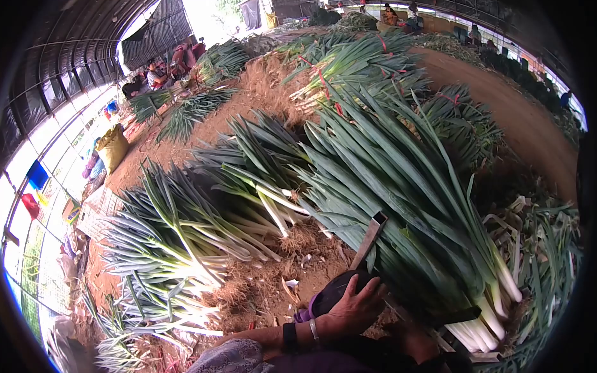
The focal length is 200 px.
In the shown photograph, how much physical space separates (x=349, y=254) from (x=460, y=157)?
763 mm

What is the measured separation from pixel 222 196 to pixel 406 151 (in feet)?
2.94

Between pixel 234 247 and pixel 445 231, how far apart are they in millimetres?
695

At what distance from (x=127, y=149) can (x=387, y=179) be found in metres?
3.58

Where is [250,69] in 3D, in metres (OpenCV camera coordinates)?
(-0.603, -1.500, 2.132)

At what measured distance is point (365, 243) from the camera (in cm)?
45.5

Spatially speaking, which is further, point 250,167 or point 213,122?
point 213,122

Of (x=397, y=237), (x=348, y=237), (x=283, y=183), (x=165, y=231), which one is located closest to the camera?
(x=397, y=237)

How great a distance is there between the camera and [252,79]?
7.006ft

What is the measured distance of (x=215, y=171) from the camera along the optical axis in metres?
0.98

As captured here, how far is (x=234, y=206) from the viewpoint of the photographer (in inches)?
38.73

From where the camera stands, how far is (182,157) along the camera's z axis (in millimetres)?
1580

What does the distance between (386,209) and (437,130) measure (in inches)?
31.86

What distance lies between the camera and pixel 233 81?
258.7 cm

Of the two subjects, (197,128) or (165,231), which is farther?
(197,128)

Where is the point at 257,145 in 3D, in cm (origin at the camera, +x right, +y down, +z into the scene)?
(-21.8, -21.7, 100.6)

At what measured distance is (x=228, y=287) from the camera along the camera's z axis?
2.036 ft

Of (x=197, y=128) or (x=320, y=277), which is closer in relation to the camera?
(x=320, y=277)

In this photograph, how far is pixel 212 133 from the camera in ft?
5.59

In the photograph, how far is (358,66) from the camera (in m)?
1.06

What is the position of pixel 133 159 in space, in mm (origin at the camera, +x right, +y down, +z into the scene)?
(-2231, -349, 1947)

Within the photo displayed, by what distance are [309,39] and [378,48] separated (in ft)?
3.77

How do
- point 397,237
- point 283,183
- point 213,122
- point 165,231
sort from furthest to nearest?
point 213,122 → point 283,183 → point 165,231 → point 397,237
